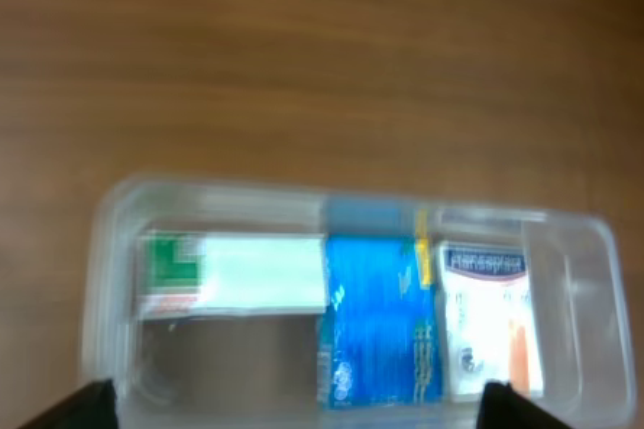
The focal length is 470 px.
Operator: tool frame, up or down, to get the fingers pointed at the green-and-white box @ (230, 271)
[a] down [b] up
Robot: a
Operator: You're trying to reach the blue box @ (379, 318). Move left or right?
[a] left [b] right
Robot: b
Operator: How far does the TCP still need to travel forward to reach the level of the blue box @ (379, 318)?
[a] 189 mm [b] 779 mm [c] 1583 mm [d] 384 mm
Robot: a
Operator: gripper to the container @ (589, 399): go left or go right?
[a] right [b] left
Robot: a
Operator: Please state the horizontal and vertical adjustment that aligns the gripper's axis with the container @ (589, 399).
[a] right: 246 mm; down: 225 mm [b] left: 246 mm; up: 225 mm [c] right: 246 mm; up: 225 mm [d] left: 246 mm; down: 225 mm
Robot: a
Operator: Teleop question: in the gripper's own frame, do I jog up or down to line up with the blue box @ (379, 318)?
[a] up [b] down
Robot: b
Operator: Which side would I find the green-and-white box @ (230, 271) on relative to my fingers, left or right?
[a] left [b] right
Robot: a
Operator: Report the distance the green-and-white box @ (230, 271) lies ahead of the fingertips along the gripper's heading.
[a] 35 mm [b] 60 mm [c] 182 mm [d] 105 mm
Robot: c
